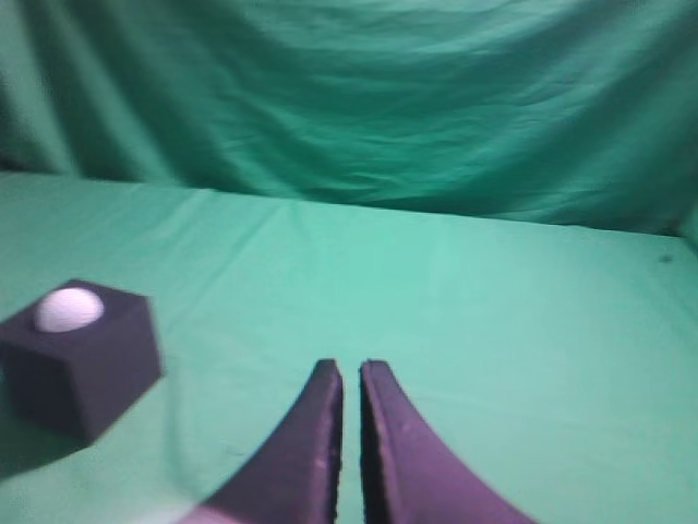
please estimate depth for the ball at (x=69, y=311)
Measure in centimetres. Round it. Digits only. 39
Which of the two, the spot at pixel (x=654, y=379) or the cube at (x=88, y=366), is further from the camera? spot at pixel (x=654, y=379)
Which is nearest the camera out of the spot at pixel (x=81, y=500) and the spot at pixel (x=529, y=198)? spot at pixel (x=81, y=500)
